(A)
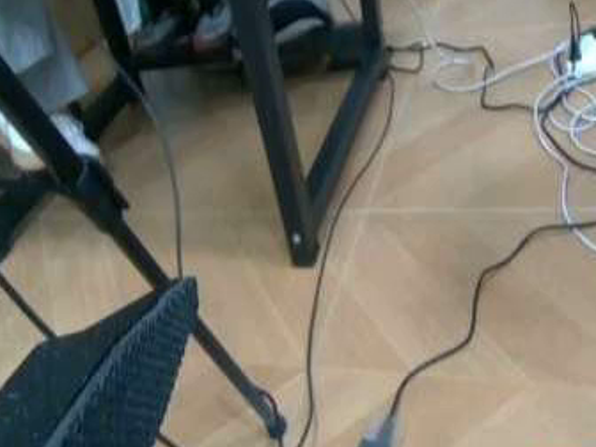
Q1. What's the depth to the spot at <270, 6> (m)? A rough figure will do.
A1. Relative to the camera, the spot at <270, 6> sits at a depth of 1.7 m.

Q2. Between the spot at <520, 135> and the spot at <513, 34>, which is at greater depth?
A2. Looking at the spot at <520, 135> and the spot at <513, 34>, the one further back is the spot at <513, 34>.

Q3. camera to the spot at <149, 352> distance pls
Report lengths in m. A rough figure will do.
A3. The depth of the spot at <149, 352> is 0.1 m.

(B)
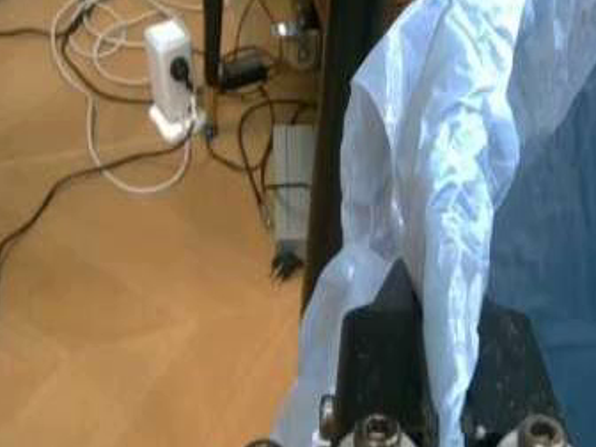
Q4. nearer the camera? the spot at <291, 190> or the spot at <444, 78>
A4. Of the spot at <291, 190> and the spot at <444, 78>, the shallower in depth is the spot at <444, 78>.

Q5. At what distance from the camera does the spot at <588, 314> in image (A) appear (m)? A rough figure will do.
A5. The spot at <588, 314> in image (A) sits 0.9 m from the camera.

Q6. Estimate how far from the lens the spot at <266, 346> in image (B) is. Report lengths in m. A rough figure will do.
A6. The spot at <266, 346> in image (B) lies at roughly 1.0 m from the camera.

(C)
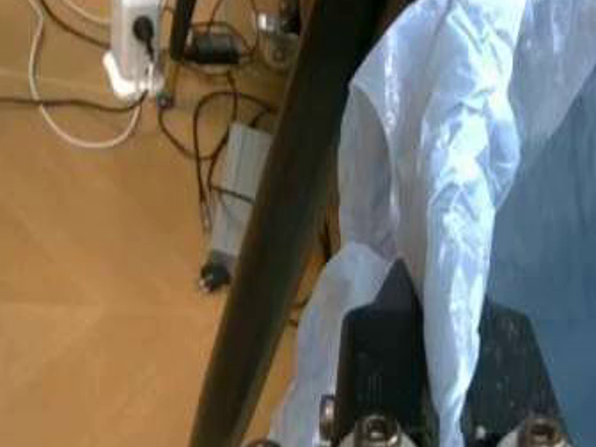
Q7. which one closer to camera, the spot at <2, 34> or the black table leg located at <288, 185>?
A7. Of the spot at <2, 34> and the black table leg located at <288, 185>, the camera is closer to the black table leg located at <288, 185>.

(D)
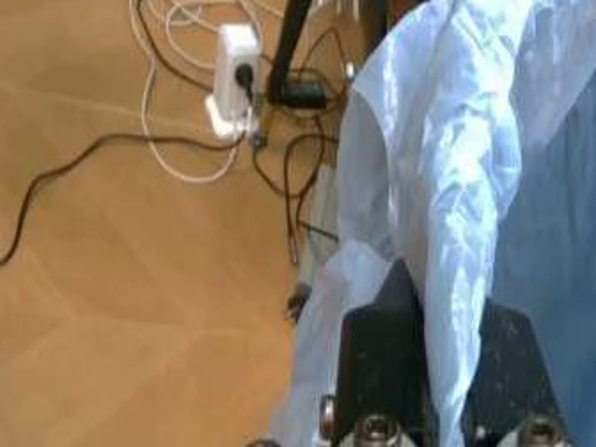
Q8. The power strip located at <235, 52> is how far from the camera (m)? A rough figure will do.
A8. The distance between the lens and the power strip located at <235, 52> is 1.2 m.

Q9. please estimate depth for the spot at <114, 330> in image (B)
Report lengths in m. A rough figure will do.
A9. The spot at <114, 330> in image (B) is at a depth of 1.0 m.

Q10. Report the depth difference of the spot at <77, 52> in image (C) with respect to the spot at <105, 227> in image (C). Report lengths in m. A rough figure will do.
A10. The range offset of the spot at <77, 52> in image (C) beyond the spot at <105, 227> in image (C) is 0.2 m.

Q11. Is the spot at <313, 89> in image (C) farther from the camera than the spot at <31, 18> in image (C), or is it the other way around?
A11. Of the spot at <313, 89> in image (C) and the spot at <31, 18> in image (C), the more remote from the camera is the spot at <31, 18> in image (C).

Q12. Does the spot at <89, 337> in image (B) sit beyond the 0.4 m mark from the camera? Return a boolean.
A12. true

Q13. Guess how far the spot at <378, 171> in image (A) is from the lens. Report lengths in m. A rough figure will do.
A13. Along the camera's viewing axis, the spot at <378, 171> in image (A) is 1.4 m out.

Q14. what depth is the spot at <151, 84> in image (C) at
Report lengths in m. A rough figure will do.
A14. The image puts the spot at <151, 84> in image (C) at a depth of 1.2 m.

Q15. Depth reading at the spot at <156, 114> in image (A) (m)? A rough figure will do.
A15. The depth of the spot at <156, 114> in image (A) is 2.0 m.

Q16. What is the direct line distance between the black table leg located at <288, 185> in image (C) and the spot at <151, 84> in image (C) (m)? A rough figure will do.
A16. The Euclidean distance from the black table leg located at <288, 185> in image (C) to the spot at <151, 84> in image (C) measures 0.9 m.

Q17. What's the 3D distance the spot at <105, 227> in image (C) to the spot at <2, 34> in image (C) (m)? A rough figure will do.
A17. The segment joining the spot at <105, 227> in image (C) and the spot at <2, 34> in image (C) has a length of 0.4 m.

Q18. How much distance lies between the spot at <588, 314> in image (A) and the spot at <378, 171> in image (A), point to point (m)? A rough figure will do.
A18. Measured in 3D, the distance from the spot at <588, 314> in image (A) to the spot at <378, 171> in image (A) is 0.6 m.

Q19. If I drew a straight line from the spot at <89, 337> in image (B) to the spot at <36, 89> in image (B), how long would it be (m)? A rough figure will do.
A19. The vector from the spot at <89, 337> in image (B) to the spot at <36, 89> in image (B) has a length of 0.6 m.

